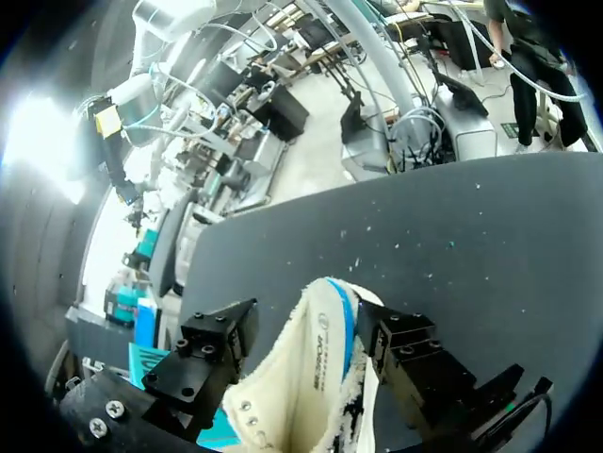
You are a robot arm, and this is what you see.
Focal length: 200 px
**Question:** Please compute the straight-line distance between the spot at (x=410, y=162) and the spot at (x=424, y=138).
(A) 16 centimetres
(B) 74 centimetres
(C) 34 centimetres
**Answer:** A

**Question:** Please compute the straight-line distance between the spot at (x=221, y=165) and the spot at (x=404, y=207).
(A) 509 centimetres
(B) 1104 centimetres
(C) 108 centimetres
(D) 235 centimetres
**Answer:** D

**Question:** Please compute the straight-line distance between the spot at (x=339, y=334) and the spot at (x=166, y=143).
(A) 50 centimetres
(B) 28 centimetres
(C) 152 centimetres
(D) 87 centimetres
**Answer:** C

